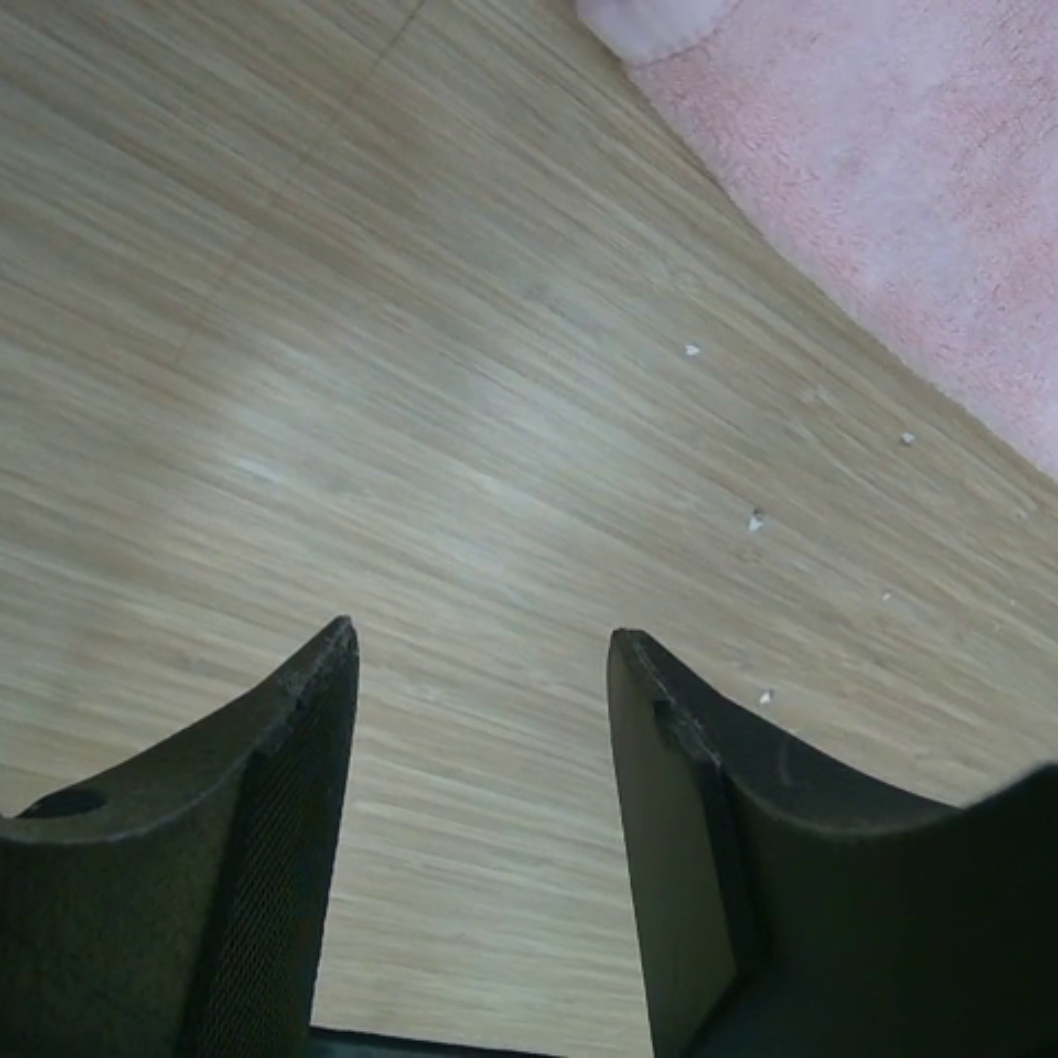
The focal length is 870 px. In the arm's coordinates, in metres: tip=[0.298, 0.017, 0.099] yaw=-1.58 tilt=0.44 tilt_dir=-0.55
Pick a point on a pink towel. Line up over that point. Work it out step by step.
Pink towel: at (984, 170)
Spot straight below the gripper: (411, 442)
Gap right in the picture ≈ 0.148 m
Gap up in the picture ≈ 0.064 m
Picture right, in the arm's axes = (cos(yaw), sin(yaw)) = (cos(-1.58), sin(-1.58)) = (-0.009, -1.000)
Picture up, in the arm's axes = (-sin(yaw), cos(yaw)) = (1.000, -0.009)
Move = gap right · picture right + gap up · picture up = 0.148 · (-0.009, -1.000) + 0.064 · (1.000, -0.009) = (0.063, -0.149) m
Goal = tip + move = (0.298, 0.017) + (0.063, -0.149) = (0.361, -0.132) m
Distance to move = √(0.063² + (-0.149)²) = 0.162 m
Already lined up (within 0.02 m)? 0.162 ≥ 0.02, so no
